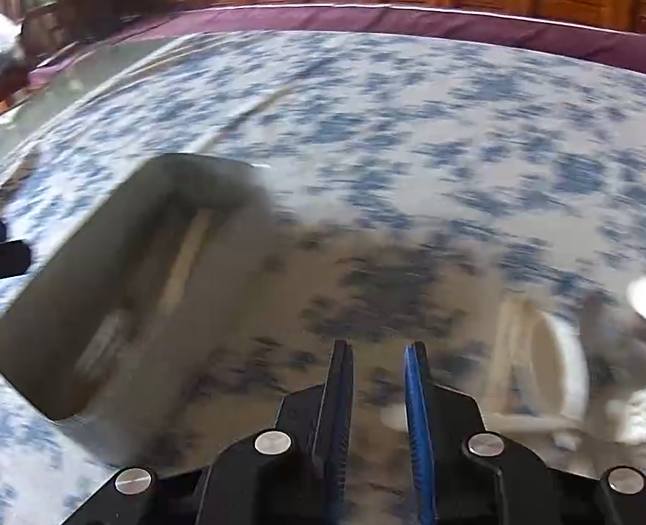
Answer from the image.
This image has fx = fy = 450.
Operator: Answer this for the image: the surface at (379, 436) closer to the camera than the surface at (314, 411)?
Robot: no
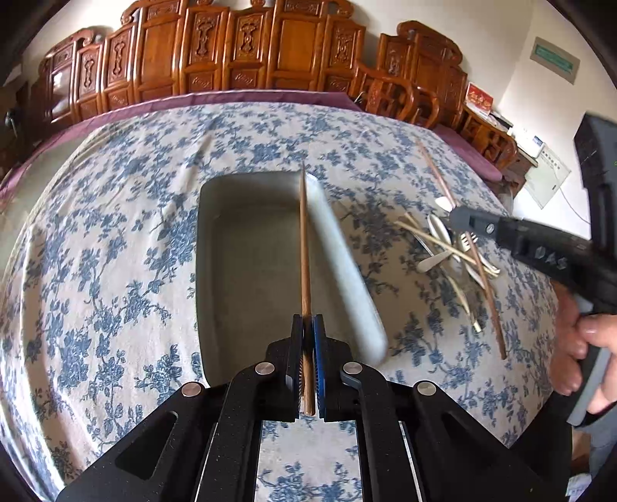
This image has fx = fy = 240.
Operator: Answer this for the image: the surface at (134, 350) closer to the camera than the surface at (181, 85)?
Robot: yes
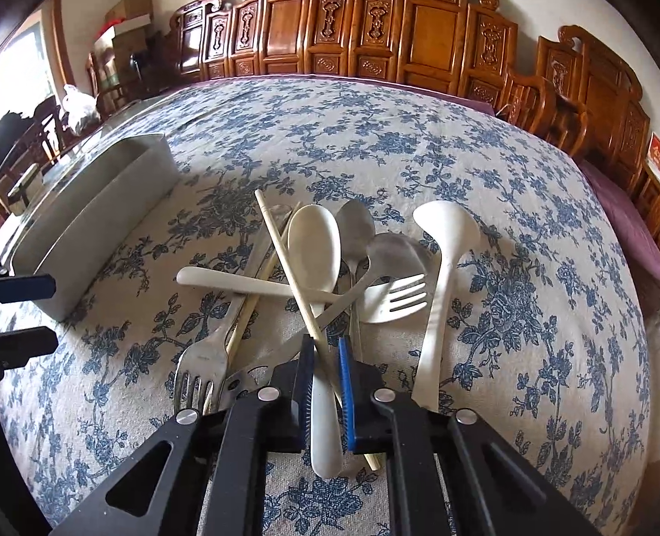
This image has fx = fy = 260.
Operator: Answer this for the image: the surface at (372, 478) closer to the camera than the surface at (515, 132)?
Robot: yes
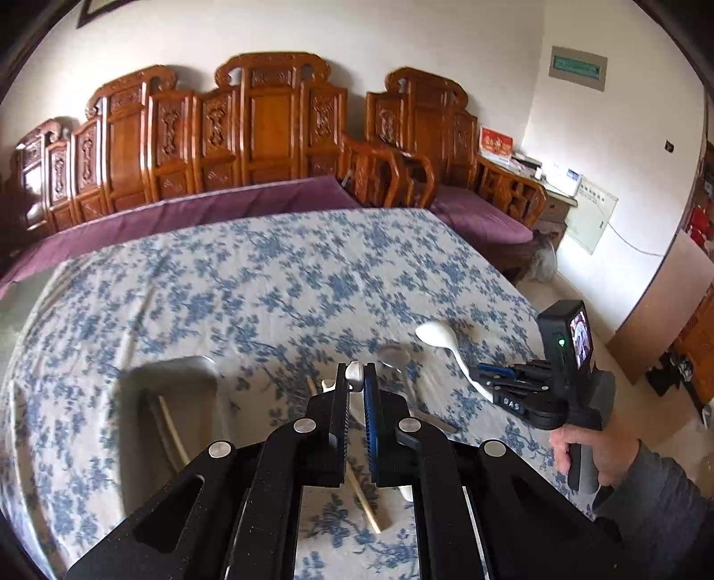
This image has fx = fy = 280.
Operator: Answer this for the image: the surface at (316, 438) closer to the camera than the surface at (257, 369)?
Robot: yes
